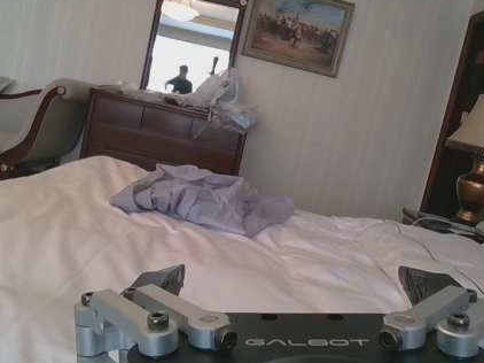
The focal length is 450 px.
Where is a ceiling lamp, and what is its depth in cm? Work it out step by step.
Position in the image: (179, 12)
Endpoints: (163, 4), (195, 18)
Span in pixels = sqrt((195 - 163)^2 + (18 - 4)^2) = 35 px
Real span: about 27.0 cm
Depth = focal length * real span / span in pixels = 450 * 27.0 / 35 = 347.1 cm
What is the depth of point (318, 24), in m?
3.620
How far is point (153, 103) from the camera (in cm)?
319.8
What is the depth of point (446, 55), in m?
3.668
